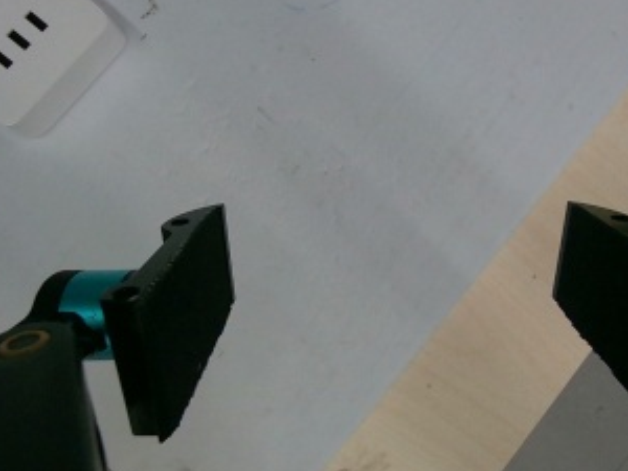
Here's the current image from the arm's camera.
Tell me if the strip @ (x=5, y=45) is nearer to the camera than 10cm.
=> No
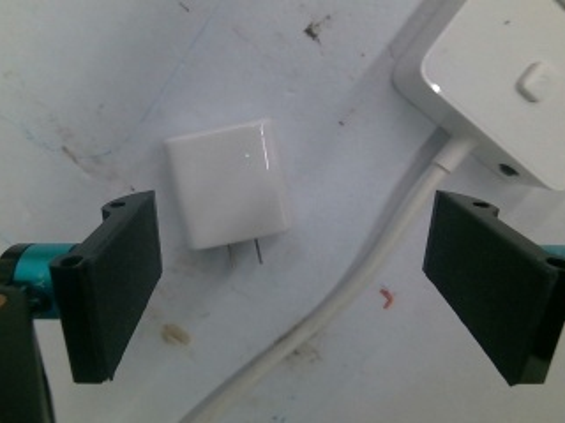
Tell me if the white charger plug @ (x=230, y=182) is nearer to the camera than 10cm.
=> No
